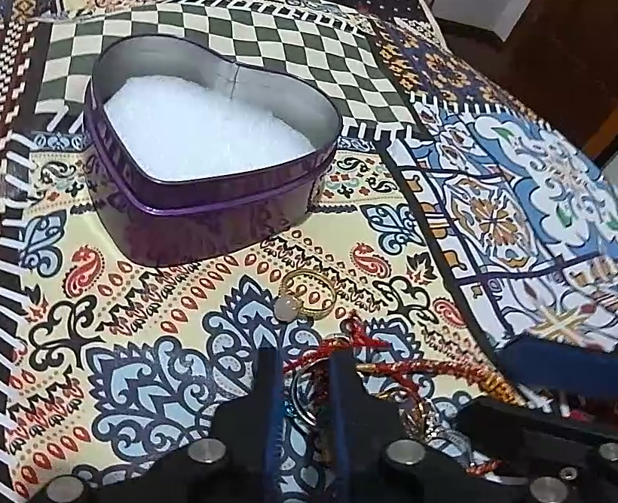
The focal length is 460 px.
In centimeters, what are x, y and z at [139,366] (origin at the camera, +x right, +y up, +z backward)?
(-4.7, -3.2, -12.0)

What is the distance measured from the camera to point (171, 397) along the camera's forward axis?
11.6 centimetres

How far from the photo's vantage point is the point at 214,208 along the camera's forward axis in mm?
136

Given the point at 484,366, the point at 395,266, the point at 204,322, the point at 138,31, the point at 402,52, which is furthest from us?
the point at 402,52

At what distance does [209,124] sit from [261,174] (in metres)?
0.039

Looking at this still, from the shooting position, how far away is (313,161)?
0.159 metres

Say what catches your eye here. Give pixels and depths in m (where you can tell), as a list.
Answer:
- gold ring (307,295)
- purple heart-shaped tin (202,182): 0.127 m

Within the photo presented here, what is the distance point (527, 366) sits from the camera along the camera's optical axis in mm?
148

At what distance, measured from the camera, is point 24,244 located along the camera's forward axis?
13.8 centimetres

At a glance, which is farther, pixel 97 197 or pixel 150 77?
pixel 150 77

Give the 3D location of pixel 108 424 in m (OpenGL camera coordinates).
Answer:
(-0.052, -0.045, -0.106)

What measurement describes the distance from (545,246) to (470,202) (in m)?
0.052

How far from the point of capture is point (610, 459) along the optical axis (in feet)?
0.289

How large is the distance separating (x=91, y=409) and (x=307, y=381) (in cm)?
6.2

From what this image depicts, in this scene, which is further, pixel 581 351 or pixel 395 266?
pixel 395 266

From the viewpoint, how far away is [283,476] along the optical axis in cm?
11.0

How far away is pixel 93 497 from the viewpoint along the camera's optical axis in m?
0.065

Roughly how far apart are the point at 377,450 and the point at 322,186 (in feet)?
0.444
